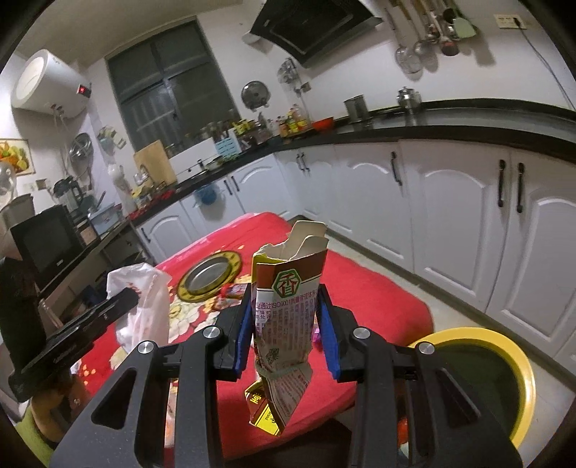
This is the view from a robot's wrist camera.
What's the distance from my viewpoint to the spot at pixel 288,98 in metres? approximately 1.98m
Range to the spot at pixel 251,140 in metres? approximately 2.00m
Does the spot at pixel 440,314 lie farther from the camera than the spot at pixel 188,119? no
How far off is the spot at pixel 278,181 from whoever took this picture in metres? approximately 1.75m
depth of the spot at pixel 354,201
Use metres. approximately 1.06m
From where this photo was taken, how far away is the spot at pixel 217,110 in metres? approximately 1.93m
